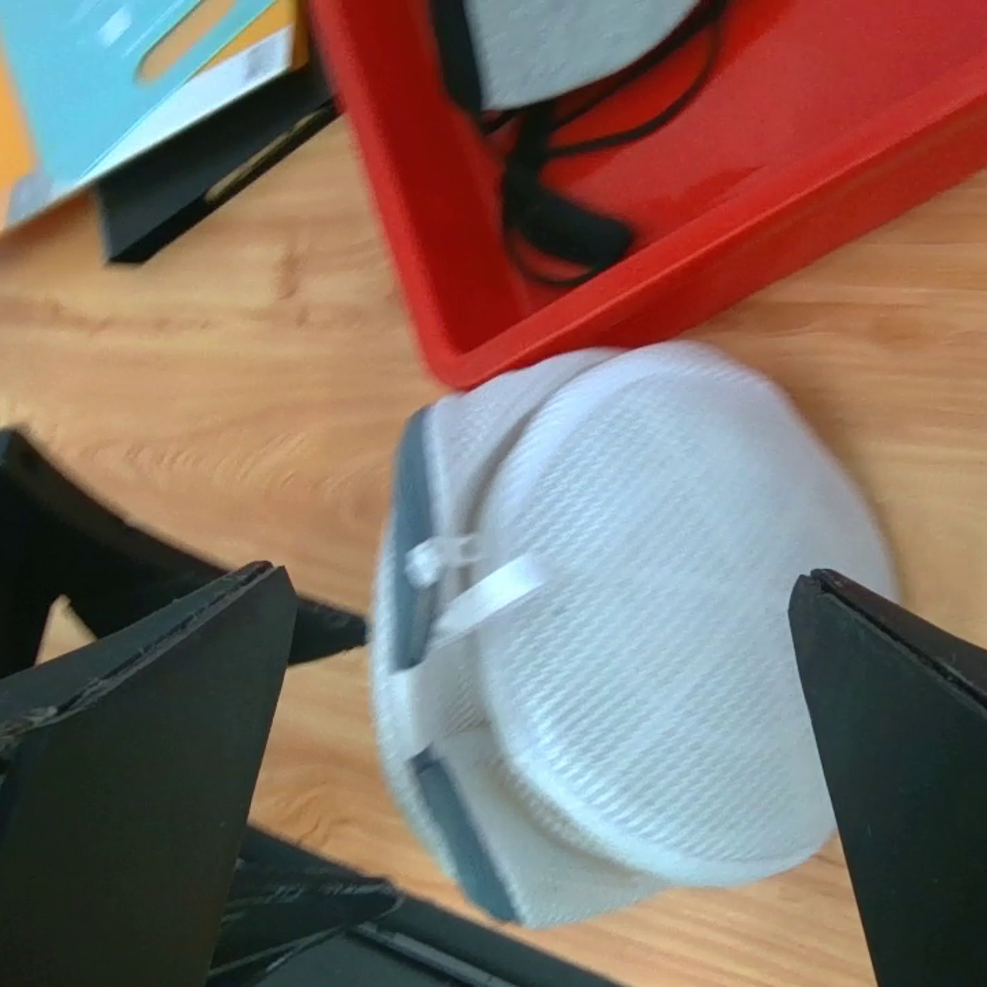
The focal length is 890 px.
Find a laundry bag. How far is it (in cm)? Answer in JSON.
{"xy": [642, 679], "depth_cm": 24.8}
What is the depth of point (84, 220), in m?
0.59
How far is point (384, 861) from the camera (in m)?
0.39
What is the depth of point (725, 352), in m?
0.36
